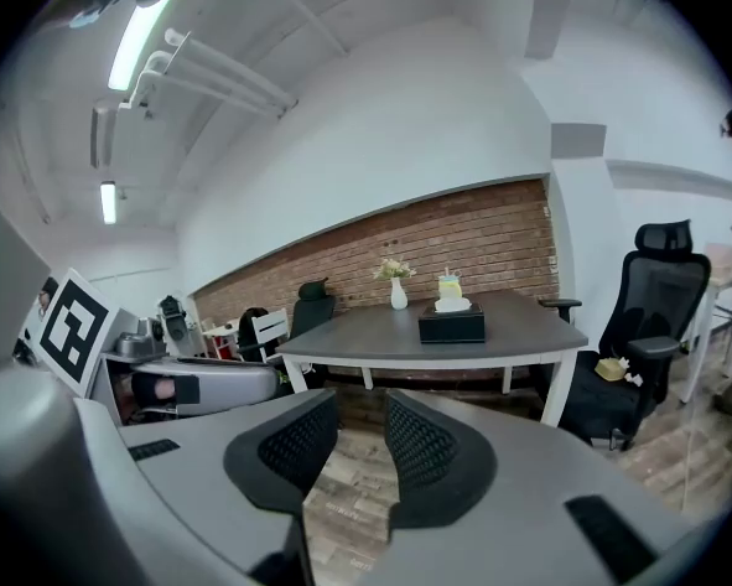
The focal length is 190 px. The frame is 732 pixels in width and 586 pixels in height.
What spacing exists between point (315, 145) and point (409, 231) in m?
1.021

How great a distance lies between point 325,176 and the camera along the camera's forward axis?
125.5cm

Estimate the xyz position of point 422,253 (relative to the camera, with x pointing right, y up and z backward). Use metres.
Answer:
(0.388, 0.270, -1.231)

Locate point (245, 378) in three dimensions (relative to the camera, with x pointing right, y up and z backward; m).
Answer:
(-0.091, -0.065, -0.120)

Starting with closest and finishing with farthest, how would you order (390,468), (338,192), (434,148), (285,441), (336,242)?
1. (285,441)
2. (390,468)
3. (434,148)
4. (338,192)
5. (336,242)

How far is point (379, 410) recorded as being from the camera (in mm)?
1227

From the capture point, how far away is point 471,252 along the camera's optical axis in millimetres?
1110

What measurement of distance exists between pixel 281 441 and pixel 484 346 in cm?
58.9

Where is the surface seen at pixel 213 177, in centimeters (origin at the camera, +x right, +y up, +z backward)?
(-198.3, 151.7, -180.4)

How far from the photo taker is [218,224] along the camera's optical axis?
1.866 m

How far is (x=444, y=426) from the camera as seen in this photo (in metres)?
0.061

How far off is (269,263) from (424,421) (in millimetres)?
2021

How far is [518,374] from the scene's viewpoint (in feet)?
3.418

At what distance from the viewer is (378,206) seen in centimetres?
115.8

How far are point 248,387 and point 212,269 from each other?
280.7 centimetres

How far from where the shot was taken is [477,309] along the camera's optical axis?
1.786 feet

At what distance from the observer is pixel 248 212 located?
1624 millimetres

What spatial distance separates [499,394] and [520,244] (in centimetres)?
102.4

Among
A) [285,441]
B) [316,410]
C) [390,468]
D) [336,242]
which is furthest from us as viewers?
[336,242]

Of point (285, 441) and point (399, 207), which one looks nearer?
point (285, 441)

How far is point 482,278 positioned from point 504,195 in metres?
0.562

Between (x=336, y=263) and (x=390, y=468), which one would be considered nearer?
(x=390, y=468)

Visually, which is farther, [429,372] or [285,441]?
[429,372]
